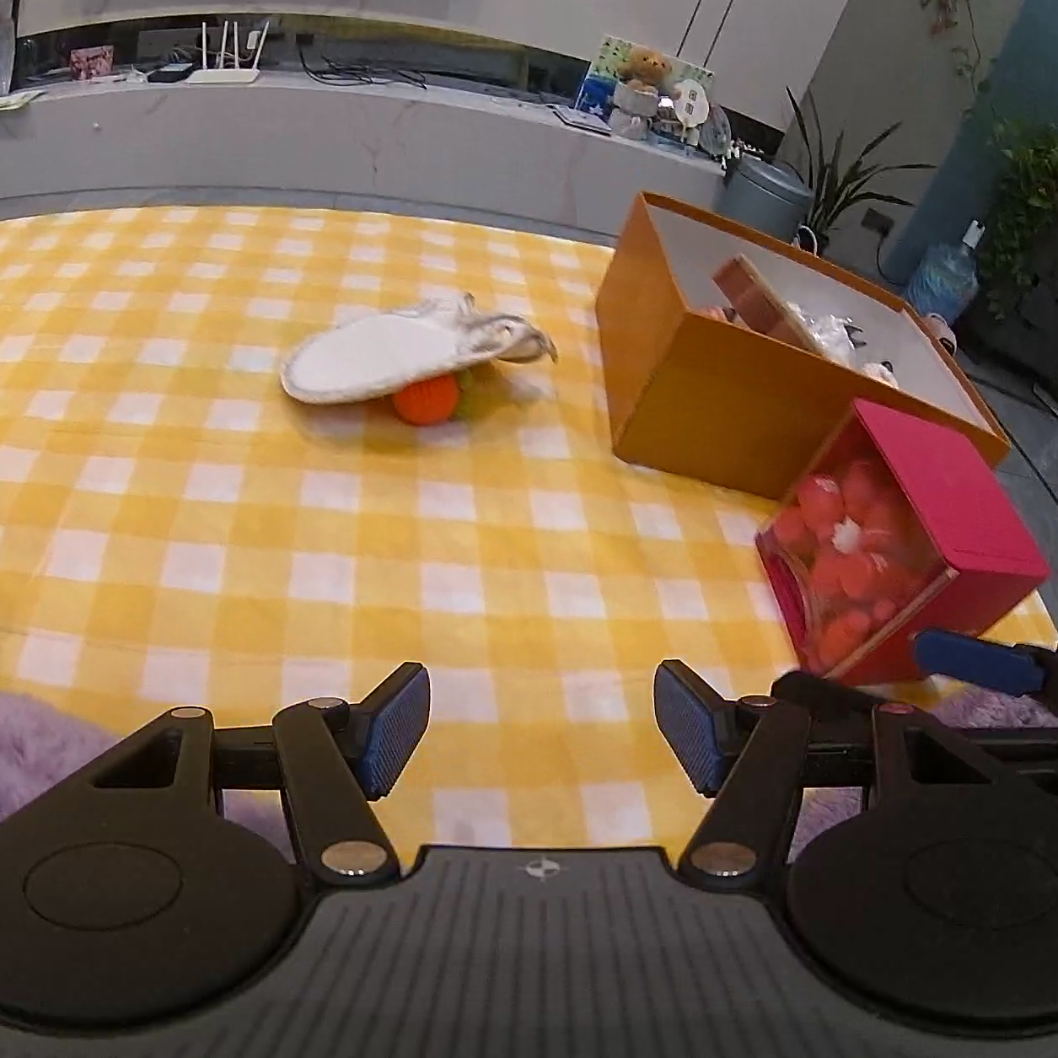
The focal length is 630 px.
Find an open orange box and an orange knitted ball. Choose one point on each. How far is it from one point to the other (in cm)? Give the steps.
Open orange box: pixel (706, 401), depth ≈ 35.1 cm
Orange knitted ball: pixel (426, 401), depth ≈ 33.9 cm
Difference in the image plane ≈ 15.8 cm
Depth difference = 35.1 - 33.9 = 1.2 cm
Straight-line distance = √(difference in the image plane² + depth difference²) = √(15.8² + 1.2²) = 15.8 cm
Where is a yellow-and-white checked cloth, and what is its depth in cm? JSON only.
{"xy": [202, 484], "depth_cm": 28.3}
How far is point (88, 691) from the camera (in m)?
0.201
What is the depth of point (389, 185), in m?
1.469
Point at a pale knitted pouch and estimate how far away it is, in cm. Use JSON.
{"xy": [388, 357], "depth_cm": 34.2}
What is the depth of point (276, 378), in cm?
34.6
